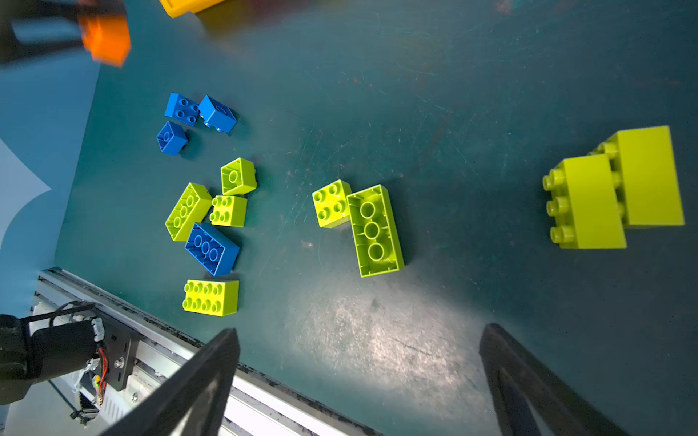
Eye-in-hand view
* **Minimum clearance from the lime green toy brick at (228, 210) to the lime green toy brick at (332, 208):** 100 mm
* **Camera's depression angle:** 64 degrees
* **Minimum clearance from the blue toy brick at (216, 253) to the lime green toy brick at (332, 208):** 111 mm
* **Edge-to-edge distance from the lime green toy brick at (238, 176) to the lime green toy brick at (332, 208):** 88 mm
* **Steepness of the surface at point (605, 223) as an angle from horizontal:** 2 degrees
